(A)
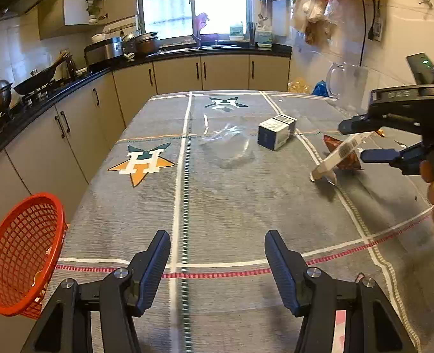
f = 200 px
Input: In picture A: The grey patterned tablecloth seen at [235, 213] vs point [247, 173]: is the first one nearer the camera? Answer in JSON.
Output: {"value": true}
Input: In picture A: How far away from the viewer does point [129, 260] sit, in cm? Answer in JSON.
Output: {"value_cm": 15.9}
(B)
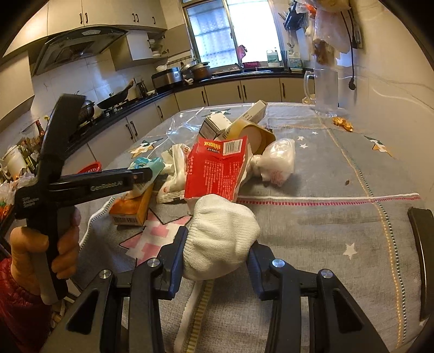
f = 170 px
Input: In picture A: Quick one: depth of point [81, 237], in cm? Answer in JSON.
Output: {"value_cm": 17.3}
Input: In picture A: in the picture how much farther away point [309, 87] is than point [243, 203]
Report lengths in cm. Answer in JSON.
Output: {"value_cm": 71.4}
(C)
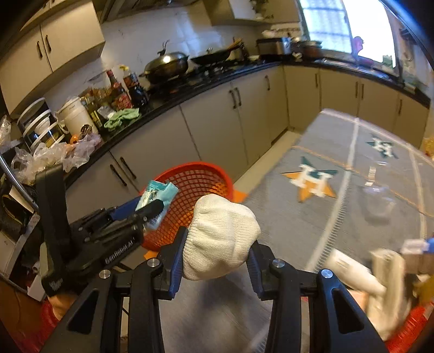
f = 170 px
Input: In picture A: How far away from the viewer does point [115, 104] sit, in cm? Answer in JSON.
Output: {"value_cm": 136.7}
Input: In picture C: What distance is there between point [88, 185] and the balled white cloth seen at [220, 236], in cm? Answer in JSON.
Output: {"value_cm": 71.3}
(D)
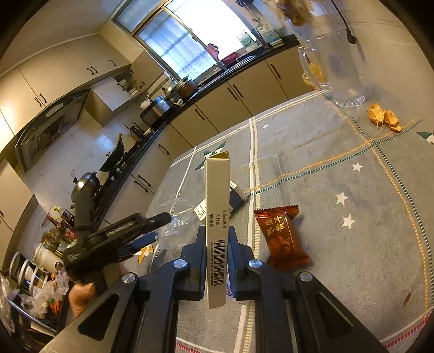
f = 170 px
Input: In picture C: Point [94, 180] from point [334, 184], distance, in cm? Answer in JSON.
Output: {"value_cm": 79.3}
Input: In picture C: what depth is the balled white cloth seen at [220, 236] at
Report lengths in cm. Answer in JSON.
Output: {"value_cm": 9.8}
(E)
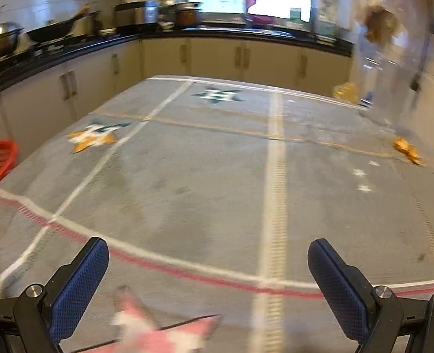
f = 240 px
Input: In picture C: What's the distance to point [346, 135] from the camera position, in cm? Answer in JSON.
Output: {"value_cm": 29.9}
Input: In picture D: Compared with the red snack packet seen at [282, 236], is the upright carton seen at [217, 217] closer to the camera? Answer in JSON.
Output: {"value": true}
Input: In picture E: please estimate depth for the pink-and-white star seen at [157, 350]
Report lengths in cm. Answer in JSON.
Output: {"value_cm": 12.3}
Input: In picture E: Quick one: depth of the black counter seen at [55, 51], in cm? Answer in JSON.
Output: {"value_cm": 90.2}
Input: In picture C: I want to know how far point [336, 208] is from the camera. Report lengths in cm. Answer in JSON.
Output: {"value_cm": 19.9}
